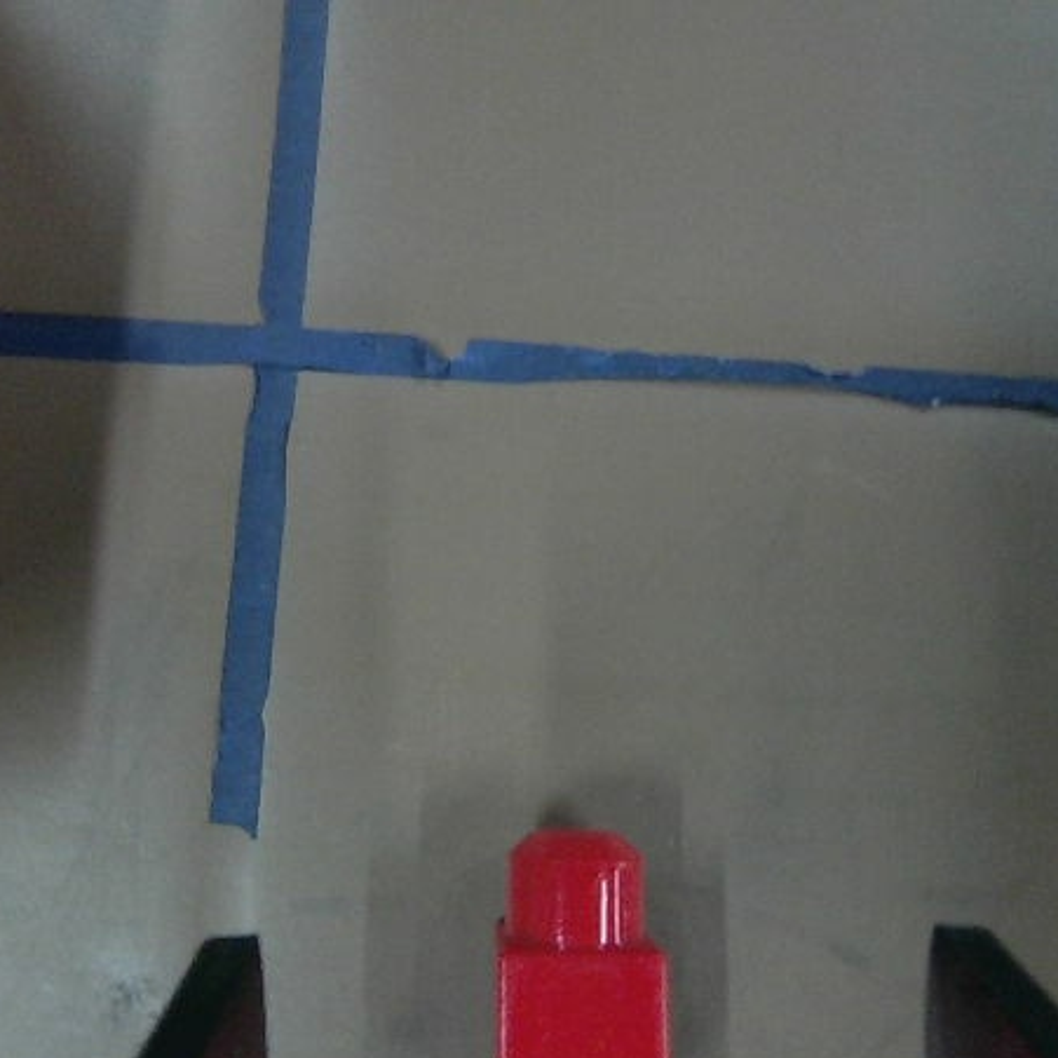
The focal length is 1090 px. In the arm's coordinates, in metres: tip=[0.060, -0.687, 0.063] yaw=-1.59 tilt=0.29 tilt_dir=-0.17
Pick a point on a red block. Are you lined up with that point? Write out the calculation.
Red block: at (585, 1045)
Going straight down, the gripper lands at: (564, 912)
Error right in the picture ≈ 0.003 m
Error up in the picture ≈ -0.023 m
Picture right, in the arm's axes = (cos(yaw), sin(yaw)) = (cos(-1.59), sin(-1.59)) = (-0.019, -1.000)
Picture up, in the arm's axes = (-sin(yaw), cos(yaw)) = (1.000, -0.019)
Move = error right × picture right + error up × picture up = 0.003 × (-0.019, -1.000) + (-0.023) × (1.000, -0.019) = (-0.023, -0.003) m
Target = tip + move = (0.060, -0.687) + (-0.023, -0.003) = (0.037, -0.690) m
Distance to move = √((-0.023)² + (-0.003)²) = 0.023 m
Lined up (within 0.02 m)? 0.023 ≥ 0.02, so no
